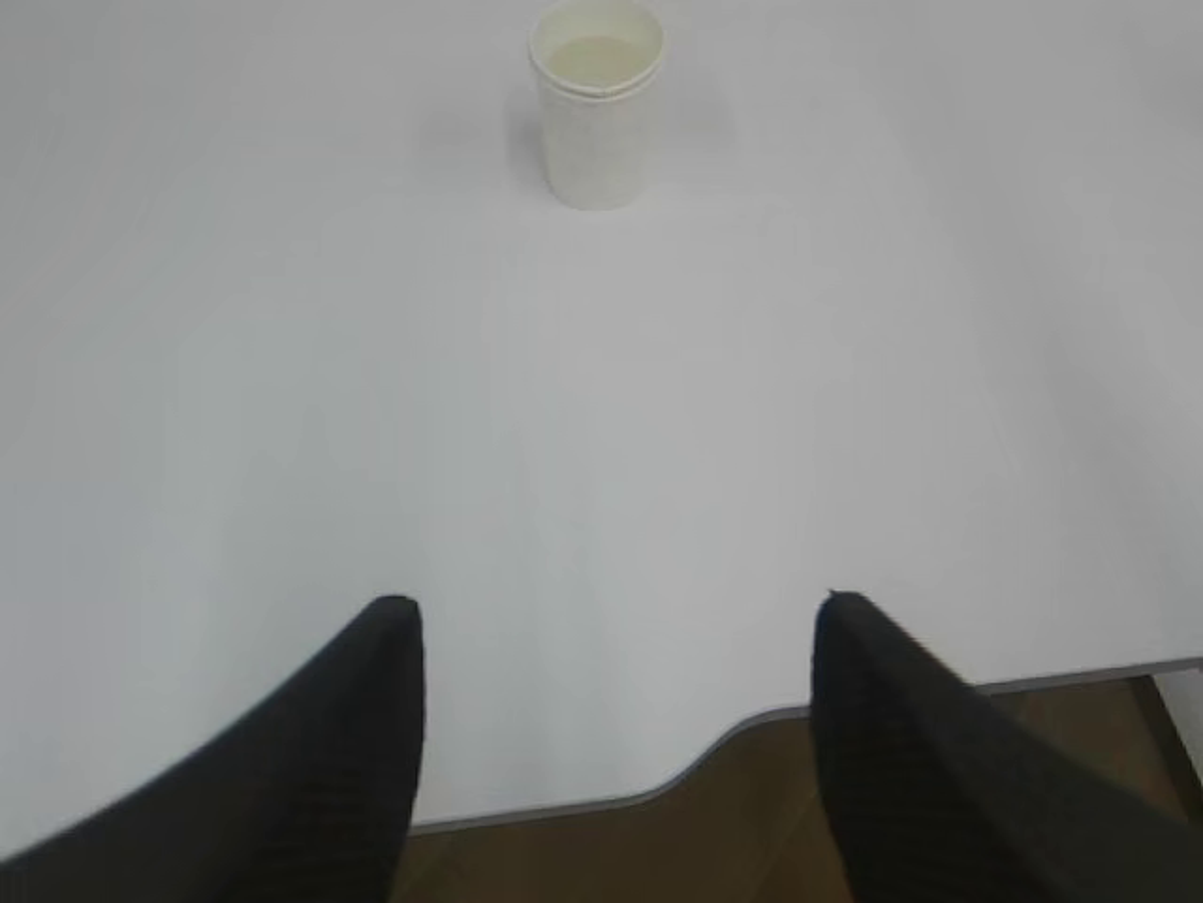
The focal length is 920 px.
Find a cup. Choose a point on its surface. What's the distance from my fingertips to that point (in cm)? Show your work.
Where the fingertips would meet: pixel (619, 664), depth ≈ 12.0 cm
Cup: pixel (598, 104), depth ≈ 44.0 cm
Forward = object depth - fingertip depth = 44.0 - 12.0 = 32.0 cm
Right of the fingertips ≈ -0.4 cm
Down from the fingertips ≈ -18.2 cm
Distance = √(forward² + right² + down²) = √(32.0² + (-0.4)² + (-18.2)²) = 36.8 cm
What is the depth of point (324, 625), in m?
0.38
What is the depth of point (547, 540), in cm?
40.0
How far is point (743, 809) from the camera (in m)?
1.04
